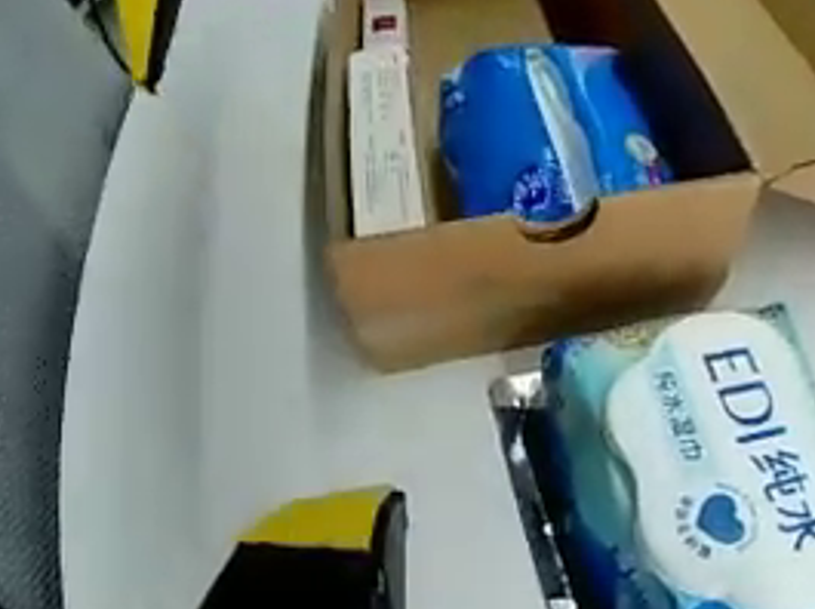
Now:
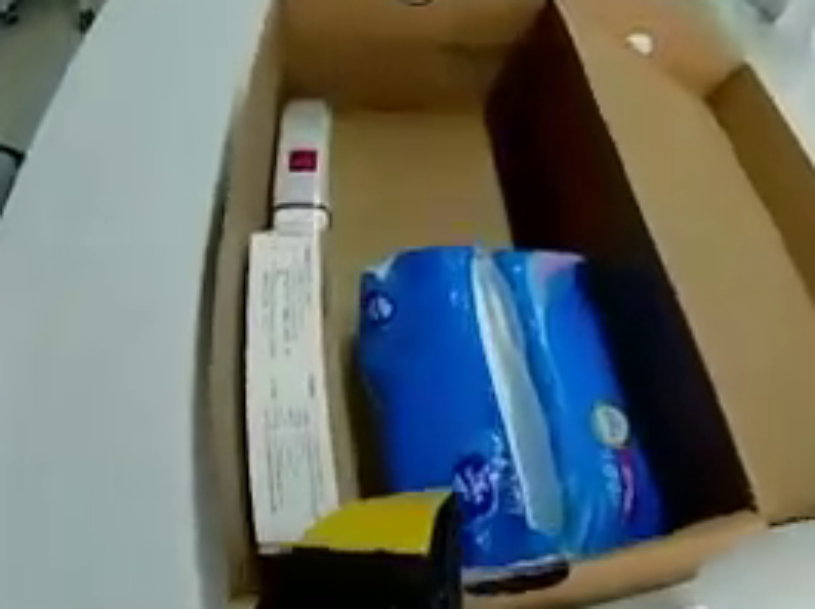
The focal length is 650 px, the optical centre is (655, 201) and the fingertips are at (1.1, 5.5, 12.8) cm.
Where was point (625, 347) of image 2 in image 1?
[654, 105]
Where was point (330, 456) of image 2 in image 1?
[417, 182]
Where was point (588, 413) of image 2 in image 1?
[623, 139]
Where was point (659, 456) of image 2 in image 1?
[684, 172]
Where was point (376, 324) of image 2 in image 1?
[452, 110]
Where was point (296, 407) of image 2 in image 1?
[390, 150]
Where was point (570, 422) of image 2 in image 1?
[607, 144]
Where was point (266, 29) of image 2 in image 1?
out of view
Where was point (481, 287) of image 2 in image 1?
[533, 66]
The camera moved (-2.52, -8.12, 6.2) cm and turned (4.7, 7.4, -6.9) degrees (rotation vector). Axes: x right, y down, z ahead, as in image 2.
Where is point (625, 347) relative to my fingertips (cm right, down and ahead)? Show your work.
Match in image 1: (654, 105)
Lens distortion: small
With the camera's turn undone = (654, 105) rotated by (-4.7, -7.4, 6.9) degrees = (578, 154)
Parallax in y = 154 - 347 = -193 px
Pixels from centre = 154 - 201 = -47 px
Depth = (focal length * move down - pixels from centre * move ahead) / parallax = (650 * (-8.12) - (-47) * 6.2) / (-193) = (-5278 - (-291.4)) / (-193) = -4986.6 / (-193) = 25.8 cm
Right of the camera = (x - centre x) * depth / focal length = (625 - 655) * 25.8 / 650 = -1.2 cm
Down from the camera = (y - centre y) * depth / focal length = (347 - 201) * 25.8 / 650 = 5.8 cm
From the fingertips = (right, down, depth) - fingertips = (-1.2, 5.8, 25.8) - (1.1, 5.5, 12.8) = (-2.3, 0.3, 13.0) cm
Is that point where the fingertips would close? no
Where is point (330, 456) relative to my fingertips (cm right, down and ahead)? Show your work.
Match in image 1: (417, 182)
Lens distortion: too large to triangulate
Depth by eye ≈ 16.7 cm
Right of the camera ≈ -9.8 cm
Down from the camera ≈ 7.7 cm
From the fingertips = (right, down, depth) - fingertips = (-9.8, 7.7, 16.7) - (1.1, 5.5, 12.8) = (-10.9, 2.2, 3.9) cm
Is that point where the fingertips would close? no
